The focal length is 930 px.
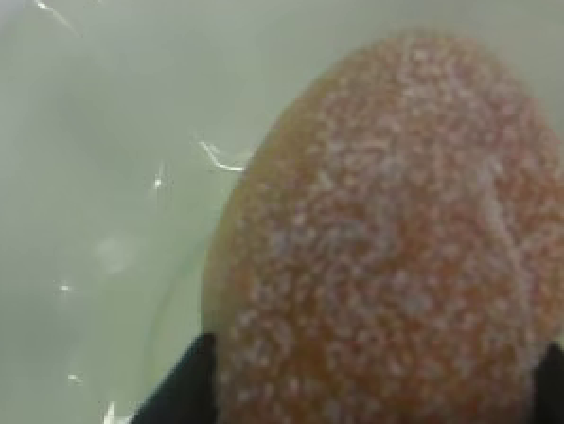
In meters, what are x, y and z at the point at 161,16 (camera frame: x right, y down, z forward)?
(-0.031, -0.050, 0.241)

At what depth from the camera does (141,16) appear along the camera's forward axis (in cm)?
24.0

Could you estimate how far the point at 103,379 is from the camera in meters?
0.261

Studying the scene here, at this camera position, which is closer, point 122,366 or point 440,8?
point 440,8

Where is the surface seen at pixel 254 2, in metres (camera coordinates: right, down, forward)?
(-0.007, -0.054, 0.240)

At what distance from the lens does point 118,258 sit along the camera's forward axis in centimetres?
26.2

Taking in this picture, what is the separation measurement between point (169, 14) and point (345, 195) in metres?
0.154

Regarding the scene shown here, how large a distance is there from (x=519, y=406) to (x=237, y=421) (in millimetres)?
29

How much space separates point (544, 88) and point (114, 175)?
11.7 centimetres

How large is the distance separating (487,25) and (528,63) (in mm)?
14

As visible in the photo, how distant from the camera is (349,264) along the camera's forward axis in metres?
0.095

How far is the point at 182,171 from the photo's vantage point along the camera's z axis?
0.259 meters

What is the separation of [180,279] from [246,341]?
16.4 centimetres

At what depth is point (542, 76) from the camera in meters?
0.226

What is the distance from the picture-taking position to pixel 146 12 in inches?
9.44

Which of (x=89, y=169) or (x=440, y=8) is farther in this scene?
(x=89, y=169)

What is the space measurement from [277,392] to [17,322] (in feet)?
0.569

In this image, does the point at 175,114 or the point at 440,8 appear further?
the point at 175,114

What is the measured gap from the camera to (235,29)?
24.3cm

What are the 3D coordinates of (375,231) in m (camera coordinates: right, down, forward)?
(0.010, 0.002, 0.096)

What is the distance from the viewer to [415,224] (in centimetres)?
9.6
